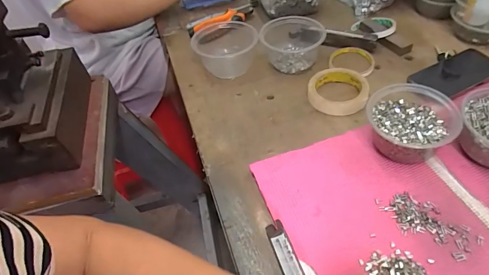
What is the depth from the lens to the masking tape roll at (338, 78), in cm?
56.2
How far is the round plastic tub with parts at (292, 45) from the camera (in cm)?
62.5
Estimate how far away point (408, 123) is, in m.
0.435
